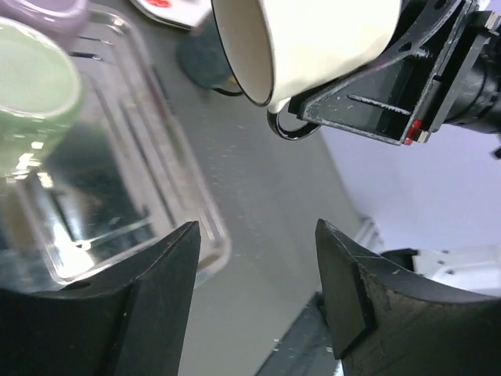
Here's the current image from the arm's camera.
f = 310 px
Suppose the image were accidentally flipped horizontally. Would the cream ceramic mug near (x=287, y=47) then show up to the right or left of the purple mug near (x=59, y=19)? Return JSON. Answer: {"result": "left"}
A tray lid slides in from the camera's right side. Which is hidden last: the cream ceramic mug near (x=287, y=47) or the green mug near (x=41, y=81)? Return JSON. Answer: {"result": "the green mug"}
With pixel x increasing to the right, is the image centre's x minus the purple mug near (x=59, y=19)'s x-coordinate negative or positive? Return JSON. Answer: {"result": "positive"}
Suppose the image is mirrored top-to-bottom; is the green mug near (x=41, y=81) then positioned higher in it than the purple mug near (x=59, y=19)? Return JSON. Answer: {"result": "yes"}
